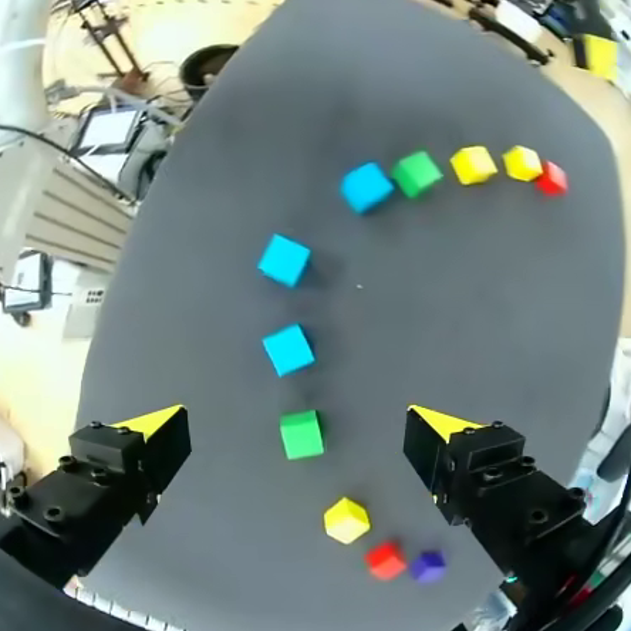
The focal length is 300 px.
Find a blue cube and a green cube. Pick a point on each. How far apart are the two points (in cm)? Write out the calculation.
Blue cube: at (287, 347), depth ≈ 22.3 cm
Green cube: at (300, 428), depth ≈ 22.2 cm
Difference in the image plane ≈ 6.6 cm
Depth difference = 22.3 − 22.2 = 0.1 cm
Straight-line distance = √(difference in the image plane² + depth difference²) = √(6.6² + 0.1²) = 6.6 cm
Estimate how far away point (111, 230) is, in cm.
59.4
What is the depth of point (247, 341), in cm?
25.1
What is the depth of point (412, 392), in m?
0.255
